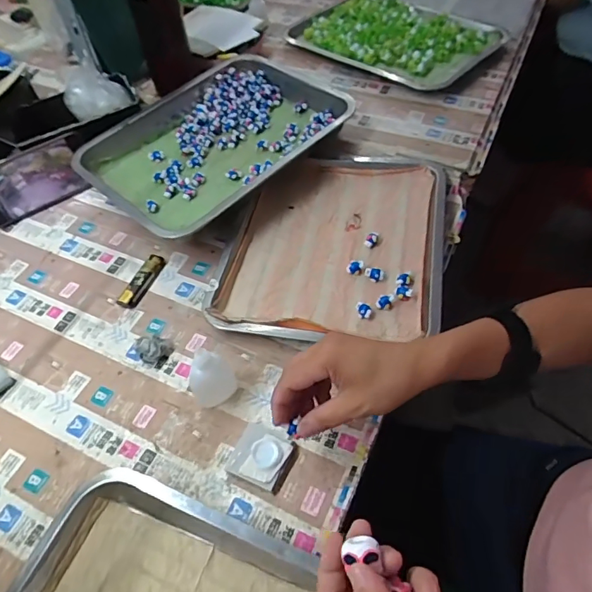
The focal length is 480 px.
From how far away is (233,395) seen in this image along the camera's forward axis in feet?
1.610

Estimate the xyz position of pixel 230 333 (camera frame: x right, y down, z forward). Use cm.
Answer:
(-7.3, 4.2, 52.7)

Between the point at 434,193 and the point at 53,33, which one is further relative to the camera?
the point at 53,33

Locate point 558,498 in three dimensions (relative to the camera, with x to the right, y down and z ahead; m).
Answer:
(0.254, 0.196, 0.461)

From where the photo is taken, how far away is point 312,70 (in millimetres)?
762

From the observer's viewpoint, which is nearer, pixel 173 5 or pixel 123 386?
pixel 123 386

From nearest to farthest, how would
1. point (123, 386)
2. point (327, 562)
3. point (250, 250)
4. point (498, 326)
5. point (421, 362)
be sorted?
point (327, 562), point (421, 362), point (498, 326), point (123, 386), point (250, 250)

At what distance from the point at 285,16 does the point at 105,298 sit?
24.69 inches

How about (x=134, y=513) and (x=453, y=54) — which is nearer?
(x=134, y=513)

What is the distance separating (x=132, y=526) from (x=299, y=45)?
0.731 m

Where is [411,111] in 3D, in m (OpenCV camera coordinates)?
(0.169, -0.271, 0.696)

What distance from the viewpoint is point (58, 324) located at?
1.830 feet

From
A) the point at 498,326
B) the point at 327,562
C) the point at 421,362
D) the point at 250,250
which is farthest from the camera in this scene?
the point at 250,250

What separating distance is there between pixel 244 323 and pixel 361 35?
547mm

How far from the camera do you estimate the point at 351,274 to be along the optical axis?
0.564 metres

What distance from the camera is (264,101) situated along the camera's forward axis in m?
0.708

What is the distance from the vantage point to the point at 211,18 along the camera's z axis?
820 millimetres

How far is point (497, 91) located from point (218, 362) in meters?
0.586

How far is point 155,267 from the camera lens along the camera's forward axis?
0.595 metres

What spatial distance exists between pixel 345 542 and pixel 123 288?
1.321 ft

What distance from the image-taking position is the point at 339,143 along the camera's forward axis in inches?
26.33

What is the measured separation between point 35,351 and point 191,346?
178 millimetres

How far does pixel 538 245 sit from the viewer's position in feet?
4.480
